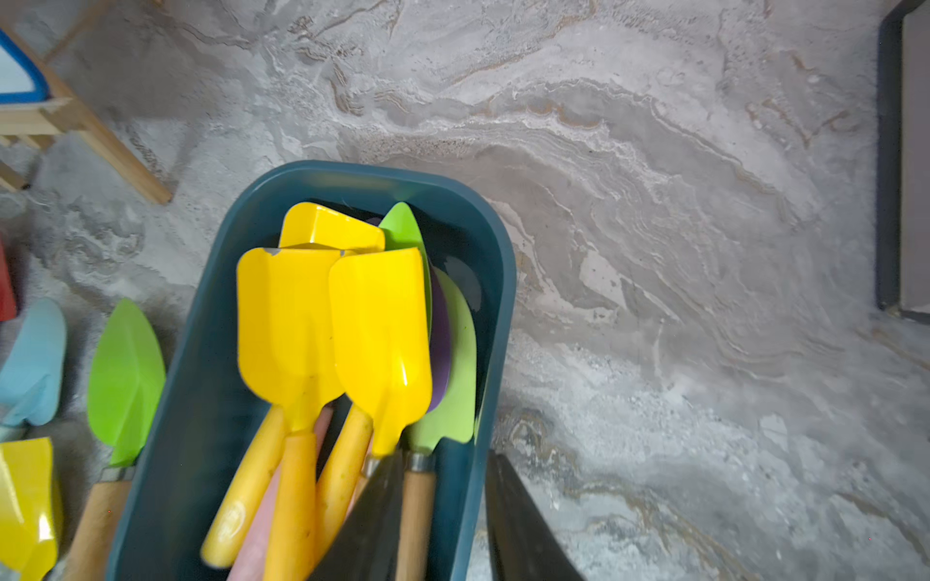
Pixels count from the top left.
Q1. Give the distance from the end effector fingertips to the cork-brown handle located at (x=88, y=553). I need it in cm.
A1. 27.2 cm

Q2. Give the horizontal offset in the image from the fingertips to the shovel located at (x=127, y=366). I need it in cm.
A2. 24.2 cm left

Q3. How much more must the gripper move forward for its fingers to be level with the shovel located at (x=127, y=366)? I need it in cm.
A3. 12.9 cm

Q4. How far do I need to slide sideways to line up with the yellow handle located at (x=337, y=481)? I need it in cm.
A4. 6.1 cm left

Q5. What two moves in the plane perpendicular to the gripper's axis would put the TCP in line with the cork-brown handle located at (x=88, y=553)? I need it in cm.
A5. 22.6 cm left, 14.4 cm down

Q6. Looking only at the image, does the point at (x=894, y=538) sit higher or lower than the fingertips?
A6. lower

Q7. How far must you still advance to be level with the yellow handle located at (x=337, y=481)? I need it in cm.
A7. 5.3 cm

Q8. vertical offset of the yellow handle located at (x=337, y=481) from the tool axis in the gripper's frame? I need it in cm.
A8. 8.3 cm down

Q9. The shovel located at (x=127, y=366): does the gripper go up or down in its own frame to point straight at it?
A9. down

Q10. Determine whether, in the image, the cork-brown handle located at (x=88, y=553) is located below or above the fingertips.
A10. below

